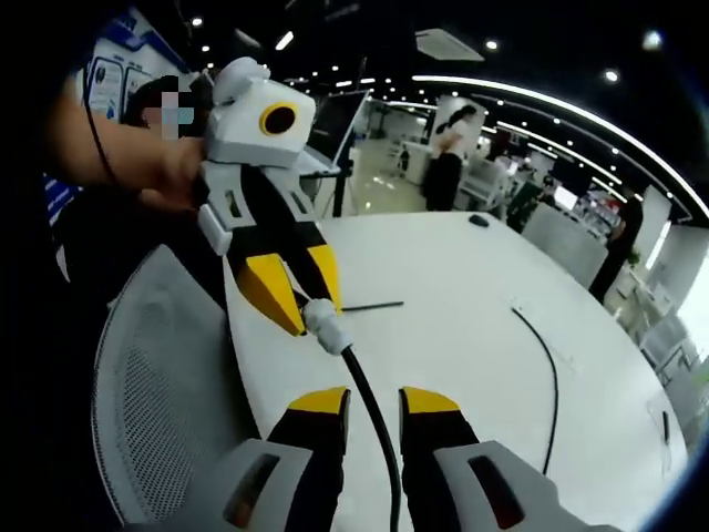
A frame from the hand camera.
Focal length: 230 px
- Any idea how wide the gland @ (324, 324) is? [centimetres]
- About 1.6 cm.
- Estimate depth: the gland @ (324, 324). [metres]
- About 0.116 m.
